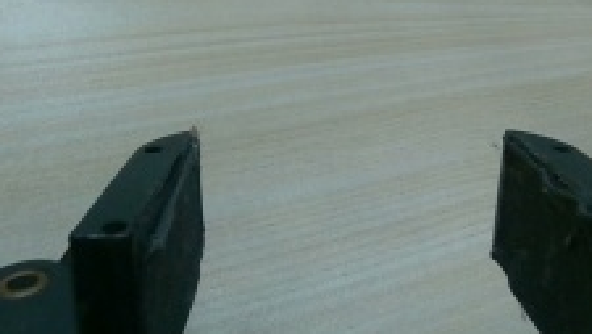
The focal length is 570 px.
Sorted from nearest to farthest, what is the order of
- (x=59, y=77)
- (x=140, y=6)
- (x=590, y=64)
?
(x=59, y=77)
(x=140, y=6)
(x=590, y=64)

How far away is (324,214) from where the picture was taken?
0.150 meters

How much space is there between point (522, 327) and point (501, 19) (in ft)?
0.431

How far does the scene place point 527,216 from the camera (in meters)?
0.092

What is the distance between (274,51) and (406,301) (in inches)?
3.47

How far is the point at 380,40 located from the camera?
19.9cm

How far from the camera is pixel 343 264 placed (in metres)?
0.142

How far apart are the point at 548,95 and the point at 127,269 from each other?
0.178 m

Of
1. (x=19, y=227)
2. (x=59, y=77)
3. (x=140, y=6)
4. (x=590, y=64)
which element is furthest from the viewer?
(x=590, y=64)

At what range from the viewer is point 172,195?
0.272 feet

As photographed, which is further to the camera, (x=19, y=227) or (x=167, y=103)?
(x=167, y=103)

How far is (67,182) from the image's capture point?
5.41 inches

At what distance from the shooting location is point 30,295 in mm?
64

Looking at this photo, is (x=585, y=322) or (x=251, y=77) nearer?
(x=585, y=322)

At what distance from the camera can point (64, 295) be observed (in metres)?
0.063

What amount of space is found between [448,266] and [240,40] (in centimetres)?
9.3

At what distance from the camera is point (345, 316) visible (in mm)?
134

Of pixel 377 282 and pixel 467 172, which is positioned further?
pixel 467 172

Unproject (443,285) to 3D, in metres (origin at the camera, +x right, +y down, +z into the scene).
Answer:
(0.037, 0.030, 0.146)

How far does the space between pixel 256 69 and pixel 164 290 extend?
108mm

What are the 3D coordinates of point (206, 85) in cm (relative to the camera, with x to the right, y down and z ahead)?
(-2.6, -2.4, 16.7)

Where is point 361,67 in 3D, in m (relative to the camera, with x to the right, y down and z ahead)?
(0.022, -0.033, 0.188)

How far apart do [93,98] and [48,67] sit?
17 mm
